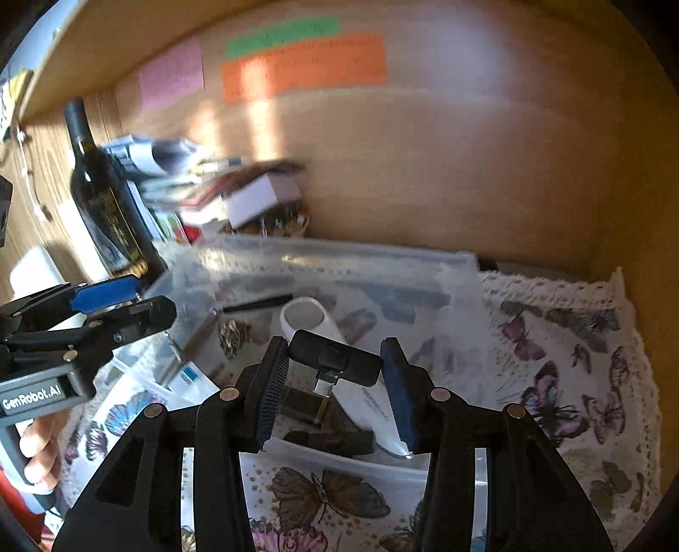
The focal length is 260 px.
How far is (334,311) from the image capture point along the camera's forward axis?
25.0 centimetres

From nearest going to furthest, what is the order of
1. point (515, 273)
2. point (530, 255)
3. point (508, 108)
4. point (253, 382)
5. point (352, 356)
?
point (253, 382) < point (352, 356) < point (508, 108) < point (515, 273) < point (530, 255)

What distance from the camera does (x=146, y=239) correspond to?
0.262 m

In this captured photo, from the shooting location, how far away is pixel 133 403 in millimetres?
175

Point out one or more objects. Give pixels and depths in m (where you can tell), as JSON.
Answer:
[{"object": "butterfly-print cloth", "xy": [560, 361]}, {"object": "bin", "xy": [450, 263], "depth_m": 0.189}, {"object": "black USB adapter", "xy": [338, 359], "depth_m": 0.116}]

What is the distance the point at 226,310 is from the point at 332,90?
26.6cm

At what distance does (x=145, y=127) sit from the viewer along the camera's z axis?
11.93 inches

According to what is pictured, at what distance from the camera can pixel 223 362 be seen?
21.0 cm

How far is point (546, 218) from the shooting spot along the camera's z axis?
0.798ft

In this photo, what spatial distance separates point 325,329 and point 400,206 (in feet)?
0.634

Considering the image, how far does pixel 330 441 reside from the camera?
141mm

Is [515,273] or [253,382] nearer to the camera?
[253,382]

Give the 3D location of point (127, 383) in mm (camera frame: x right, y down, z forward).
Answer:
(-208, 103, 190)

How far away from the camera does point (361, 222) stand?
33.5 centimetres

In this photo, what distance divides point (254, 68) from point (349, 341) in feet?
1.071

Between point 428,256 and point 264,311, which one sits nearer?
point 428,256

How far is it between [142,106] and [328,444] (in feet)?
1.711

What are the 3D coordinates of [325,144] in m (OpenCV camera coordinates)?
(-0.009, -0.162, 0.280)
